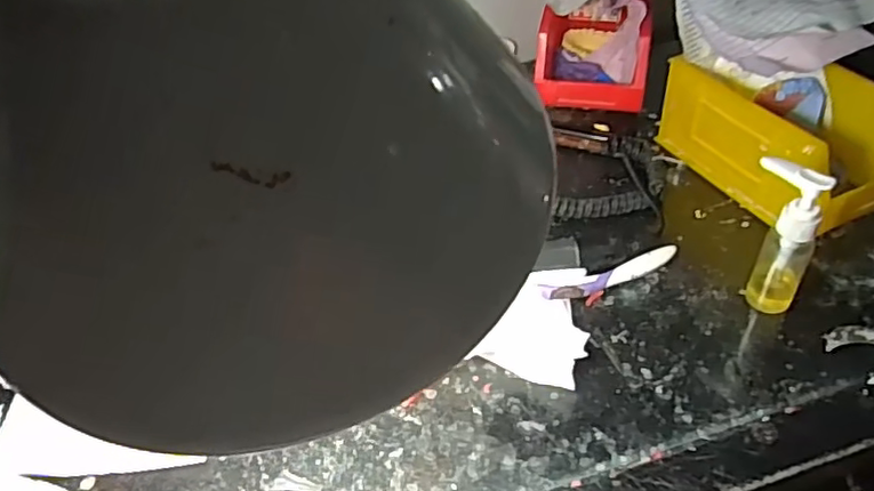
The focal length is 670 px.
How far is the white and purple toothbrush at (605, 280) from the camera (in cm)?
49.7
